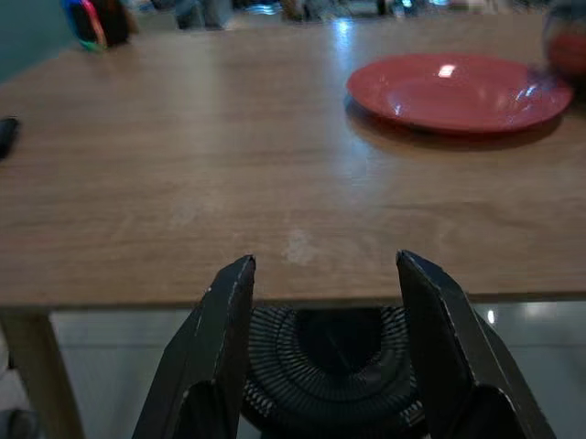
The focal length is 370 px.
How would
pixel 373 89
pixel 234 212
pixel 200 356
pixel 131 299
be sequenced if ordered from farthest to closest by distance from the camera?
pixel 373 89 > pixel 234 212 > pixel 131 299 > pixel 200 356

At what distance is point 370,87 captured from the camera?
0.407 metres

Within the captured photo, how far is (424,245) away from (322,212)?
71mm

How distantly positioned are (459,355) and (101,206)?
0.288 meters

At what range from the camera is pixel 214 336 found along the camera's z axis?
7.5 centimetres

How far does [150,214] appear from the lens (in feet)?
0.905

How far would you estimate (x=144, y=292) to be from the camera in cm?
21.8

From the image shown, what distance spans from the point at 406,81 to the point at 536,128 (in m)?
0.142

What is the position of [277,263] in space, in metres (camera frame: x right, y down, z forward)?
(-0.012, 0.026, 0.227)

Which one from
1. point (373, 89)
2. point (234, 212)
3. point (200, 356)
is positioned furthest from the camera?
point (373, 89)

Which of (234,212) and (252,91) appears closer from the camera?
(234,212)

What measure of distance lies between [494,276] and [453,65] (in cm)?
31.1

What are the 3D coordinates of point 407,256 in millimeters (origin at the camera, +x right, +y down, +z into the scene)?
(29, 10, 100)

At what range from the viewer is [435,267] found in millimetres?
95

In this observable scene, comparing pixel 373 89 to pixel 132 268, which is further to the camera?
pixel 373 89

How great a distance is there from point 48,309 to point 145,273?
0.187ft

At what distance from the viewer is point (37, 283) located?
0.755 ft

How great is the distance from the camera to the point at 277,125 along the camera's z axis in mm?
378

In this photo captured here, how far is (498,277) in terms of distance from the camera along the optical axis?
208mm

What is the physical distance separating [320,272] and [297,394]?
361 mm

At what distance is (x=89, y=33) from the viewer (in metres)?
0.632

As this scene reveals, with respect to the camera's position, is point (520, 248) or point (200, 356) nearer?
point (200, 356)

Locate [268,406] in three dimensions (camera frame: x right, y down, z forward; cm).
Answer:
(-4.0, 25.3, 51.0)
